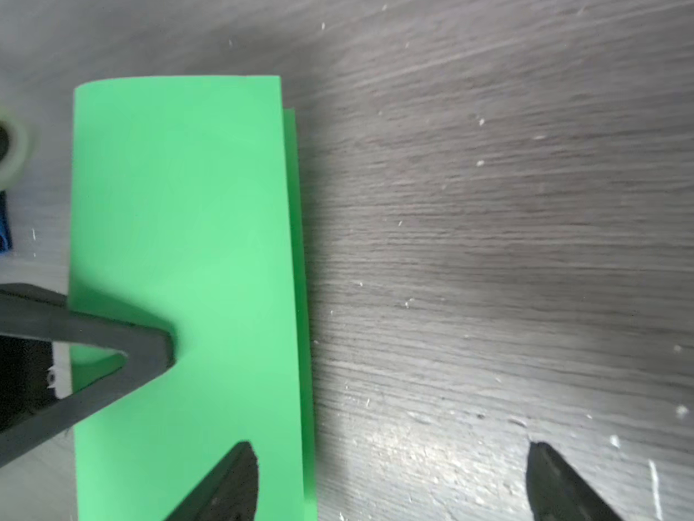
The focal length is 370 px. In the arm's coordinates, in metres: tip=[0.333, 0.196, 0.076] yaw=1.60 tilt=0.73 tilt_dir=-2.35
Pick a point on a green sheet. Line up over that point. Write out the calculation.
Green sheet: at (184, 182)
Spot straight below the gripper: (467, 391)
Gap right in the picture ≈ -0.103 m
Gap up in the picture ≈ 0.077 m
Picture right, in the arm's axes = (cos(yaw), sin(yaw)) = (cos(1.60), sin(1.60)) = (-0.029, 1.000)
Picture up, in the arm's axes = (-sin(yaw), cos(yaw)) = (-1.000, -0.029)
Move = gap right · picture right + gap up · picture up = -0.103 · (-0.029, 1.000) + 0.077 · (-1.000, -0.029) = (-0.074, -0.105) m
Goal = tip + move = (0.333, 0.196) + (-0.074, -0.105) = (0.259, 0.091) m
Length of the move = √((-0.074)² + (-0.105)²) = 0.128 m
Already lined up (within 0.02 m)? 0.128 ≥ 0.02, so no
